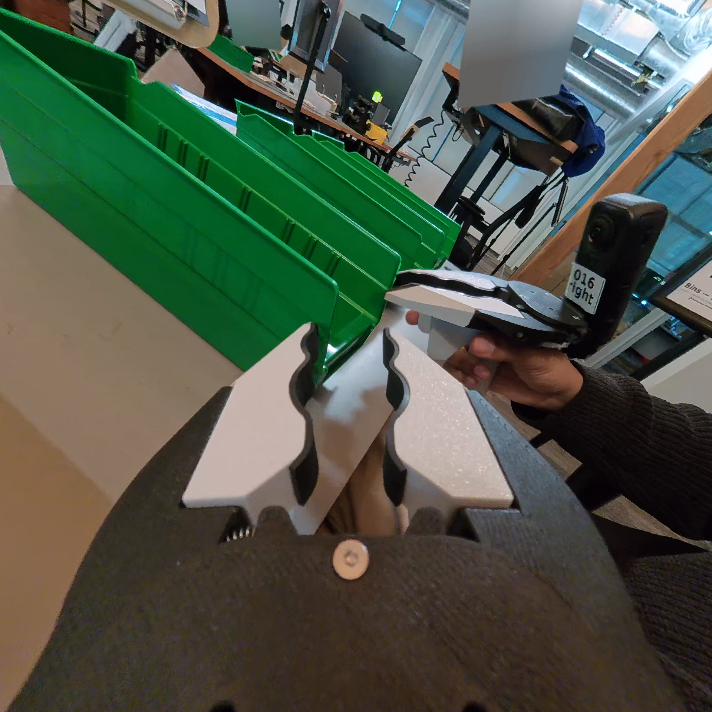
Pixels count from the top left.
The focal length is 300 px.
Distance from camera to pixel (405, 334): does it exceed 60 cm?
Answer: no
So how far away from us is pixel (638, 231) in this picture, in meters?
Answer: 0.191 m
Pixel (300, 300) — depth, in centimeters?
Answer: 15.5 cm
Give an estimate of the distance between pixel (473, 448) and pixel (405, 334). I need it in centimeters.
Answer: 30.1 cm
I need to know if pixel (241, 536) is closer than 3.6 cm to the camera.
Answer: no
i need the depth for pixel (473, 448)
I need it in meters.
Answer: 0.074 m
